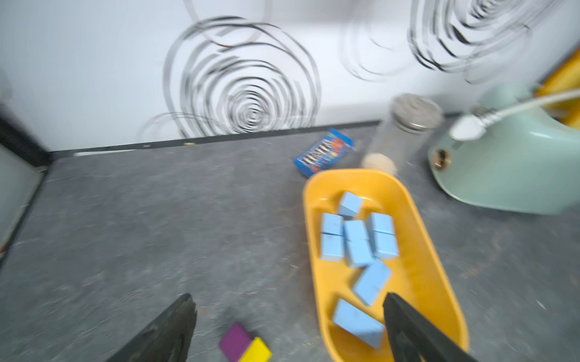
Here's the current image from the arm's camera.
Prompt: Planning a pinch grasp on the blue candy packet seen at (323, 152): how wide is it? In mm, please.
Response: 58

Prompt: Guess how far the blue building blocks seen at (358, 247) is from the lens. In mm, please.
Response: 298

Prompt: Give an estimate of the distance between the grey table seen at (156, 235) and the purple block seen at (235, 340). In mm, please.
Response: 196

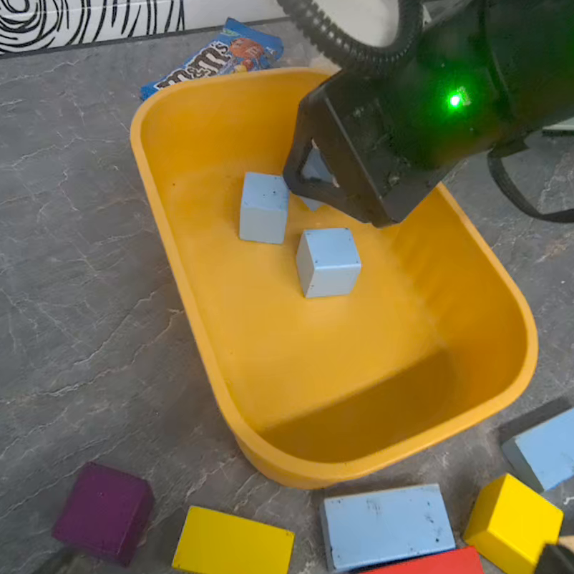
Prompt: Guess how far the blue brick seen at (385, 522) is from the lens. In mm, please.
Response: 228

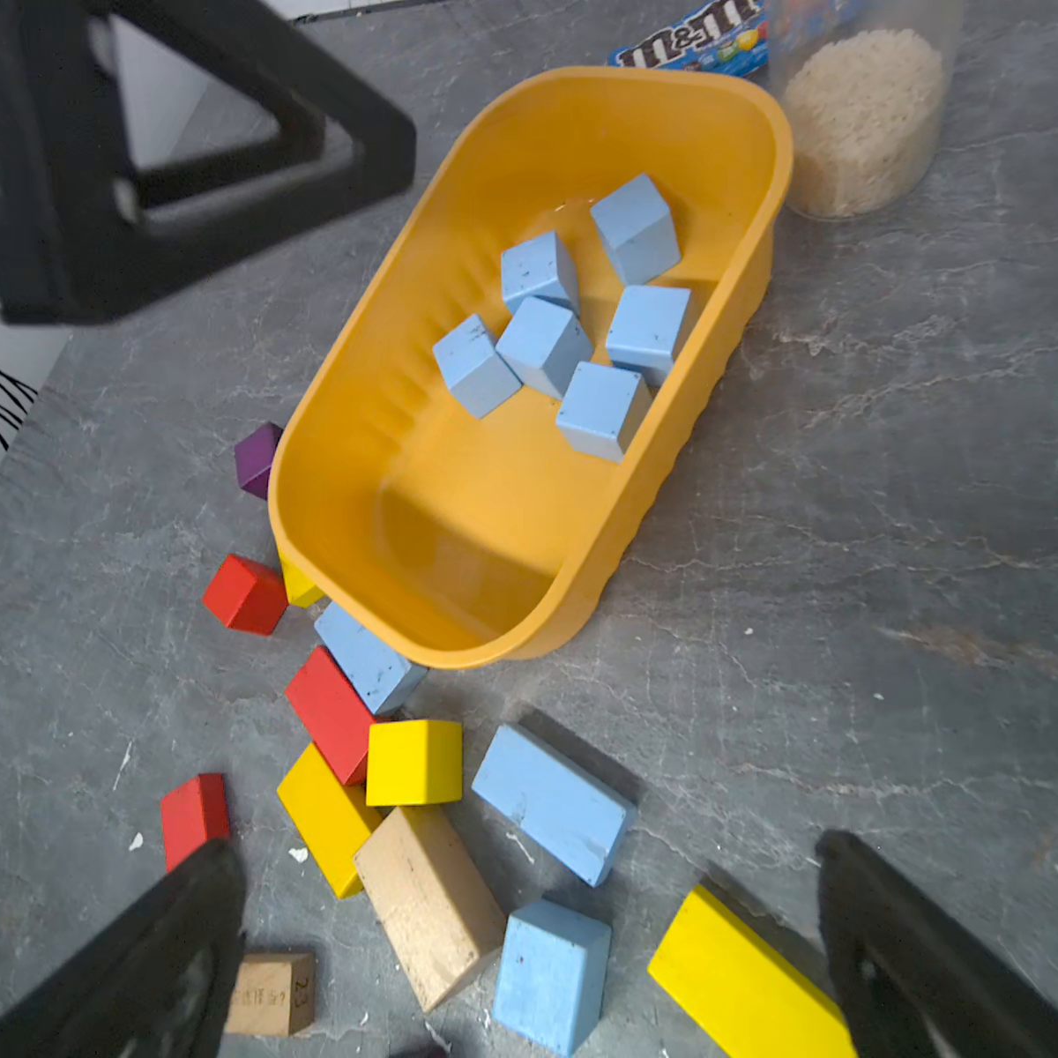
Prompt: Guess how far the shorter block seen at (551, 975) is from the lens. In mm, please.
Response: 196

